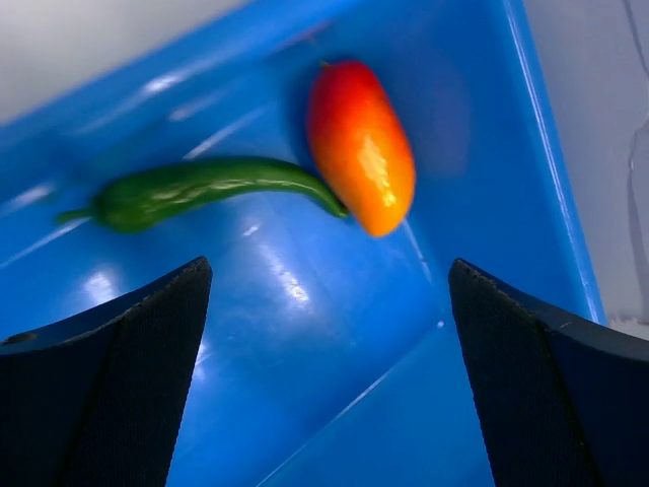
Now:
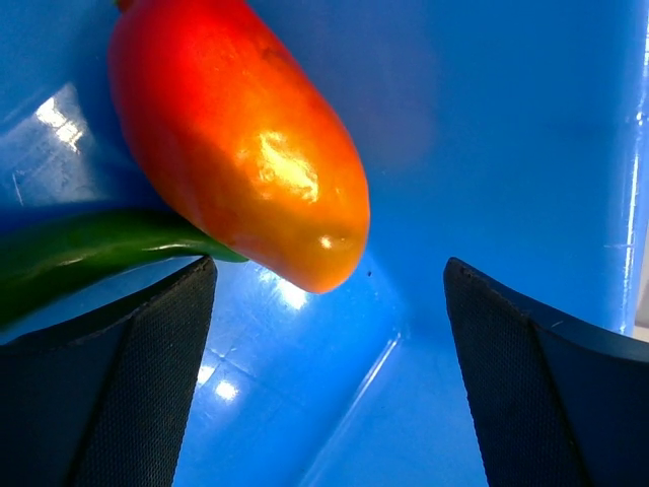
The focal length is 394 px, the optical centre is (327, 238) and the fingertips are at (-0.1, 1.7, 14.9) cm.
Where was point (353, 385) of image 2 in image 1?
[399, 347]
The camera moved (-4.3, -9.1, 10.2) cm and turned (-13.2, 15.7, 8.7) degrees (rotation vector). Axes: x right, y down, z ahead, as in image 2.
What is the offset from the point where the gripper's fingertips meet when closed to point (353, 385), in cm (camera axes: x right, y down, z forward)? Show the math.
Same point in image 1: (399, 347)
Lens distortion: small
Without the rotation = (399, 347) rotated by (13.2, -15.7, -8.7) degrees = (298, 249)
Shift in y = 249 - 385 = -136 px
Pixels from centre = 249 - 238 = 11 px
Depth = (focal length * move down - pixels from centre * move ahead) / shift = (394 * (-9.1) - 11 * 10.2) / (-136) = (-3585.4 - 112.2) / (-136) = -3697.6 / (-136) = 27.2 cm
Right of the camera = (x - centre x) * depth / focal length = (353 - 327) * 27.2 / 394 = 1.8 cm
Down from the camera = (y - centre y) * depth / focal length = (385 - 238) * 27.2 / 394 = 10.1 cm
Offset = (right, down, depth) - fingertips = (1.8, 10.1, 27.2) - (-0.1, 1.7, 14.9) = (1.9, 8.4, 12.3) cm
Between the fingers? no
